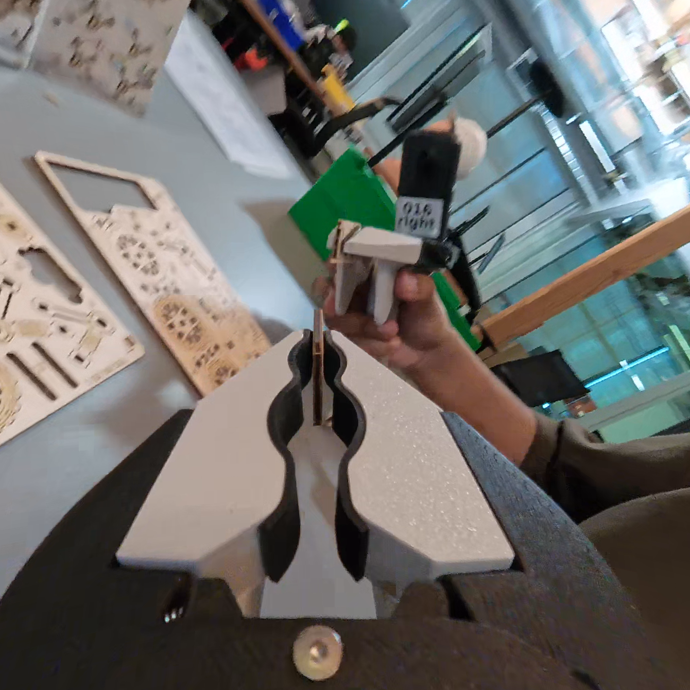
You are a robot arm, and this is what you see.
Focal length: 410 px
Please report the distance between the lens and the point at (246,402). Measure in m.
The point at (246,402) sits about 0.095 m away.
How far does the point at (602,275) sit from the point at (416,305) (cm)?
About 283.3 cm, straight-line.
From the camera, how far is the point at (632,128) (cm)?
Maybe 460.0 cm.
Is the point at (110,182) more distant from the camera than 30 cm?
no
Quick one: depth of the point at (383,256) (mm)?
Roughly 243 mm.
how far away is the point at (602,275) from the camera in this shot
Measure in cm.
Looks like 268.2 cm.
